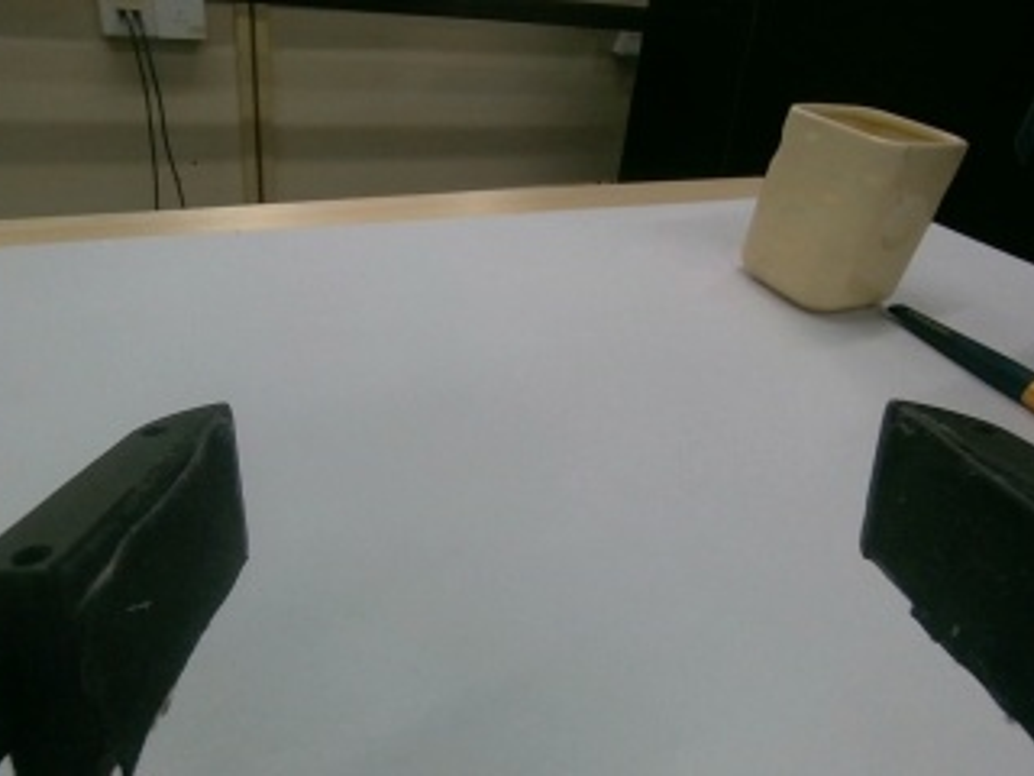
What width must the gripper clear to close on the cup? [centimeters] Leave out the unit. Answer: 9.5
